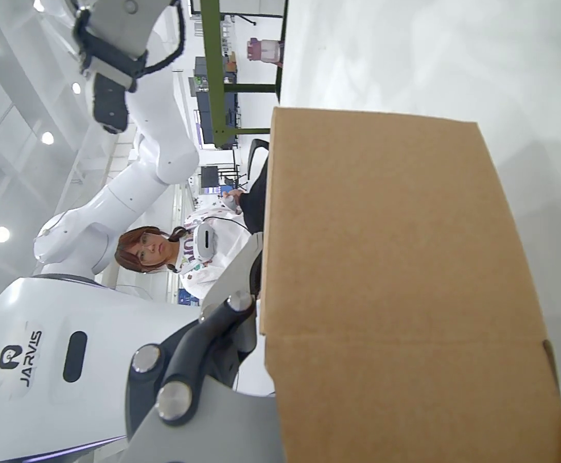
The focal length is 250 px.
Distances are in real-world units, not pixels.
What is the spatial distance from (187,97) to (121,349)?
6261 mm

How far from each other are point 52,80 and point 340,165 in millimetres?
6247

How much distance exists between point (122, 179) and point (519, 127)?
0.587 metres

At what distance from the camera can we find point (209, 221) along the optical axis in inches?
40.39

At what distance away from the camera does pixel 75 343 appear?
34.1 centimetres

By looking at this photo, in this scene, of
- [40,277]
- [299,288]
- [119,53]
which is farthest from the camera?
[40,277]

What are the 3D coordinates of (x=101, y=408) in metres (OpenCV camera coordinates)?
(-0.261, 0.257, 0.332)

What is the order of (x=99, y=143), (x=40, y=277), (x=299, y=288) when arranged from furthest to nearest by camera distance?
(x=99, y=143)
(x=40, y=277)
(x=299, y=288)

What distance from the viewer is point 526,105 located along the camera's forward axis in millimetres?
107

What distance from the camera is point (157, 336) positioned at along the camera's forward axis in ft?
1.397

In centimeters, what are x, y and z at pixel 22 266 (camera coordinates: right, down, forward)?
(-408.6, 55.6, 357.2)

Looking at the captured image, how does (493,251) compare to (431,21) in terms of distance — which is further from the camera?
(431,21)

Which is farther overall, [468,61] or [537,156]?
[468,61]

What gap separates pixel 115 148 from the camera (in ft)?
17.864

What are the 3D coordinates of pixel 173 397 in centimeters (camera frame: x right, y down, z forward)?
(-2.5, 3.9, 5.6)

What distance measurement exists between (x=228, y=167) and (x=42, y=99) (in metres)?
3.392

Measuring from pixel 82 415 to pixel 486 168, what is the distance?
1.660 ft

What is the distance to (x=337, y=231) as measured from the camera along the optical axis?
0.071 metres

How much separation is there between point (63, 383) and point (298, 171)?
447 millimetres

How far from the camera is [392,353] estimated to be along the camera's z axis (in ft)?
0.187

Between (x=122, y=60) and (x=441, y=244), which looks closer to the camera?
(x=441, y=244)

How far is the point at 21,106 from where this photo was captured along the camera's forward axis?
3.603 m

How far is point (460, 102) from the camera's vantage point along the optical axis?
0.468 ft
